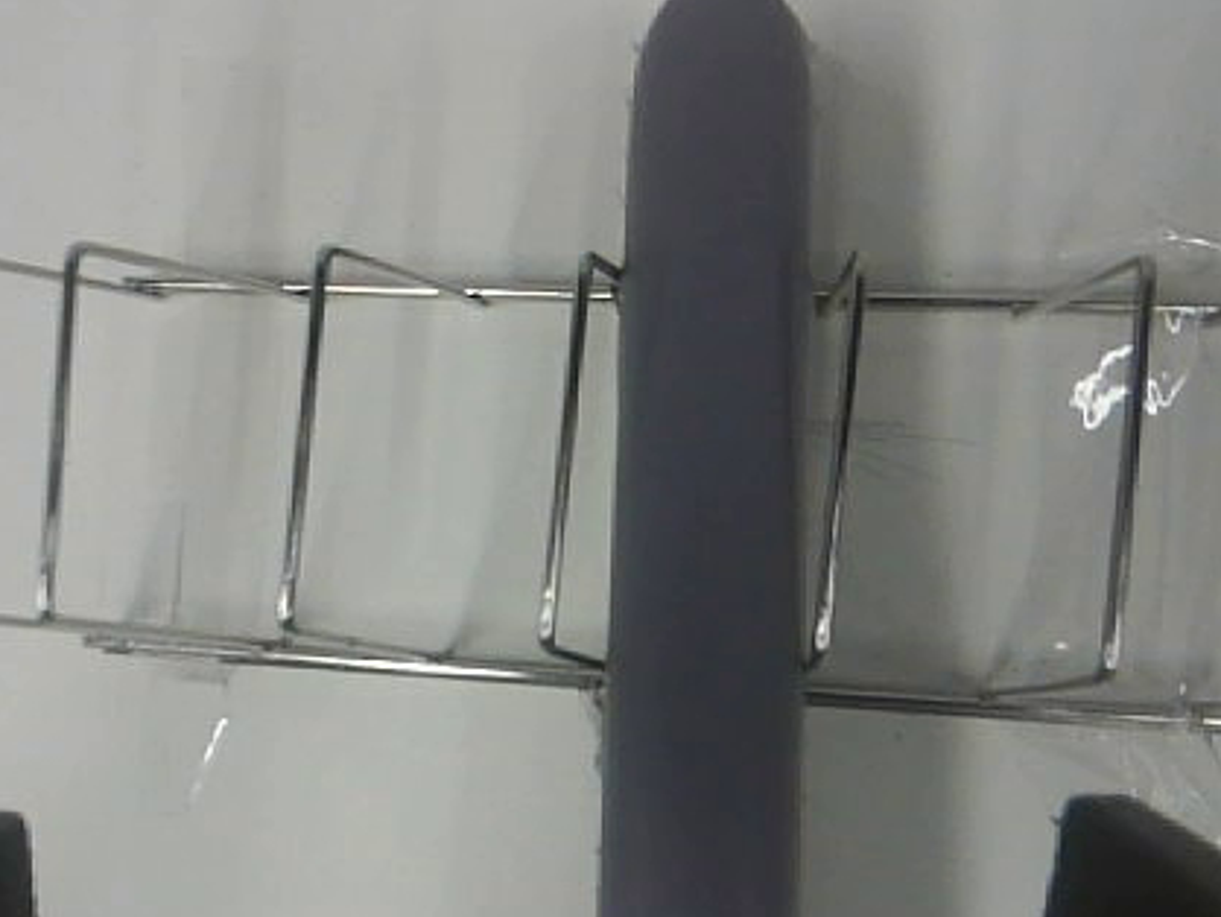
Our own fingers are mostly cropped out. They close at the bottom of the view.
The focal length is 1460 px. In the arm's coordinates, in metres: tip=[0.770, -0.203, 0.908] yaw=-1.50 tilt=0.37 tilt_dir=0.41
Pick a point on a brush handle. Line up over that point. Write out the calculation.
Brush handle: pixel (702, 608)
Going straight down, the gripper lands at: (622, 661)
Error right in the picture ≈ 0.015 m
Error up in the picture ≈ 0.017 m
Picture right, in the arm's axes = (cos(yaw), sin(yaw)) = (cos(-1.50), sin(-1.50)) = (0.071, -0.997)
Picture up, in the arm's axes = (-sin(yaw), cos(yaw)) = (0.997, 0.071)
Move = error right · picture right + error up · picture up = 0.015 · (0.071, -0.997) + 0.017 · (0.997, 0.071) = (0.018, -0.014) m
New position = tip + move = (0.770, -0.203) + (0.018, -0.014) = (0.788, -0.217) m
Distance to move = √(0.018² + (-0.014)²) = 0.023 m
Already lined up (within 0.02 m)? 0.023 ≥ 0.02, so no
